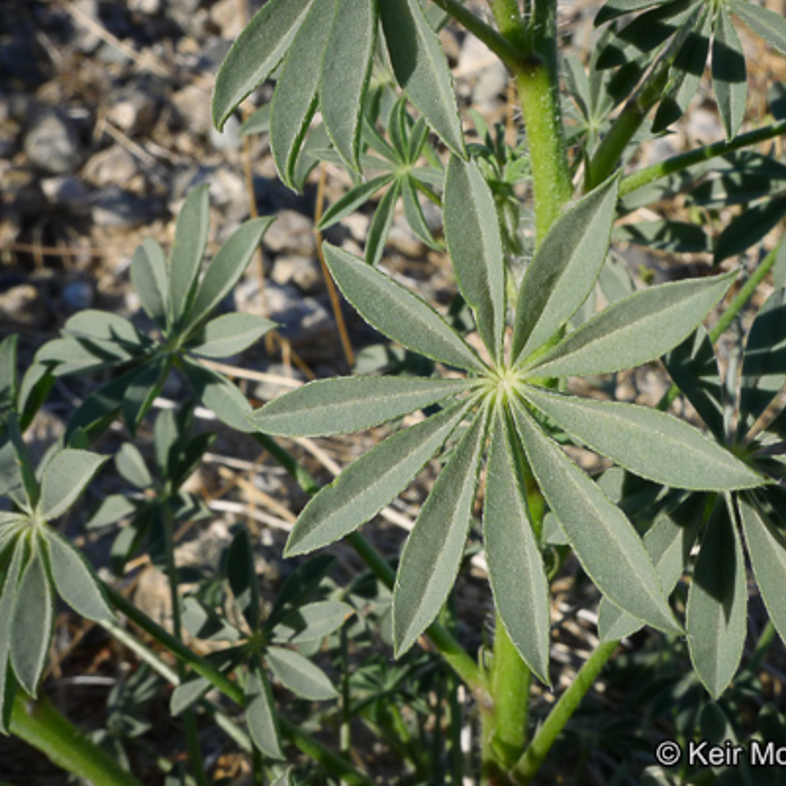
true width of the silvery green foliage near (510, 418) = 3.1 in.
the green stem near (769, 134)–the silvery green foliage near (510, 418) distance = 3.0 in.
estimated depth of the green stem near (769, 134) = 10.9 in.
